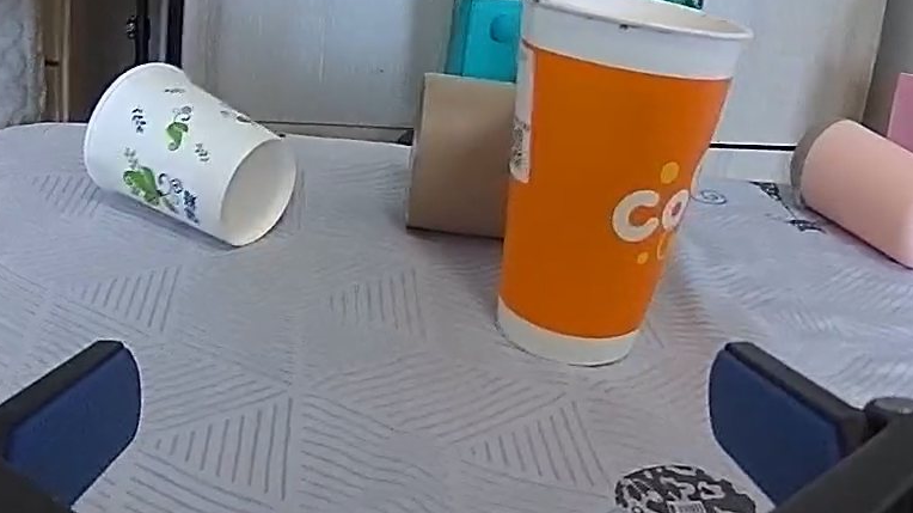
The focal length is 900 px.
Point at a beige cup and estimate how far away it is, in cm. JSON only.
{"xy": [453, 164], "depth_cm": 41.0}
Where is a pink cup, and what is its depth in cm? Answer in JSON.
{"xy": [883, 194], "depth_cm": 46.9}
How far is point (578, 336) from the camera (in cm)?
33.6
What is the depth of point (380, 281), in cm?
38.6
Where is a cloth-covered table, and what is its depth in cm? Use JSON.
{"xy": [286, 361], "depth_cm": 31.9}
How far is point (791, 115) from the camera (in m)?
1.308
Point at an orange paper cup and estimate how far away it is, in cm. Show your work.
Pixel: (596, 182)
Opposite edges: (509, 169), (697, 183)
Size in the image = sqrt((697 - 509)**2 + (183 - 169)**2) = 189 px
True size ~ 7.1 cm
Depth = focal length * true size / size in the image = 900 * 7.1 / 189 = 33.8 cm
